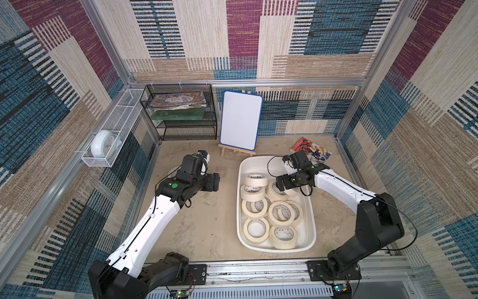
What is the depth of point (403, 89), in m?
0.772
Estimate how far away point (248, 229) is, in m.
0.846
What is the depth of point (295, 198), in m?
0.935
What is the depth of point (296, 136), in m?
1.266
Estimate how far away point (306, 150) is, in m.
1.144
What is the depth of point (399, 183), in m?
0.803
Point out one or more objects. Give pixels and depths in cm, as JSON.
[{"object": "red manga book", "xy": [317, 154], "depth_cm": 112.1}, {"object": "colourful magazine on shelf", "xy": [173, 100], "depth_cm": 87.0}, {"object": "green book on shelf", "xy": [198, 114], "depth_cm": 102.0}, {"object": "black wire shelf rack", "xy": [178, 112], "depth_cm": 102.1}, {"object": "white plastic storage box", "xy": [268, 218], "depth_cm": 83.8}, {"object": "blue framed whiteboard", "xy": [243, 112], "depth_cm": 97.0}]
